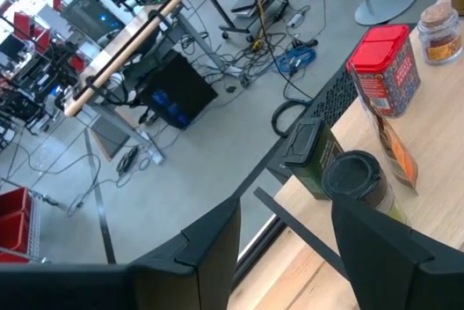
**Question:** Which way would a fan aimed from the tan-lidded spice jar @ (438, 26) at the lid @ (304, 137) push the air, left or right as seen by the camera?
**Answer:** Left.

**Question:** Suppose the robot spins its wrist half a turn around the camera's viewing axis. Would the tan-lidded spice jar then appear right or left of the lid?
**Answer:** Left.

